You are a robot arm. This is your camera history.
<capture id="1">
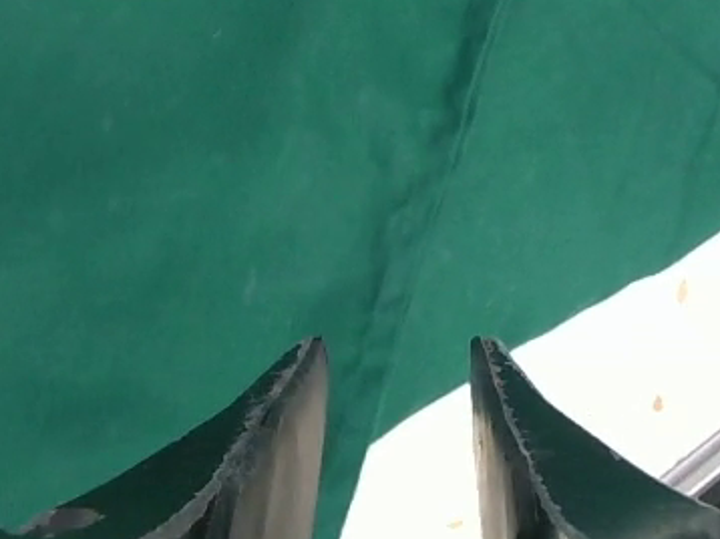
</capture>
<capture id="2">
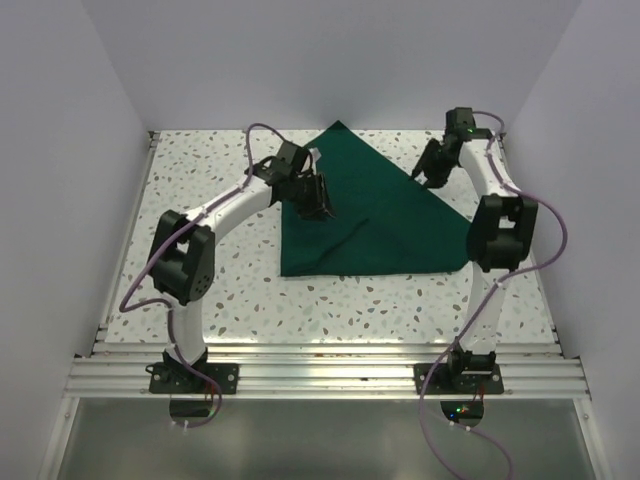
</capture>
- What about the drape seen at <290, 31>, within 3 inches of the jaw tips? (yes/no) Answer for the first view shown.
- No
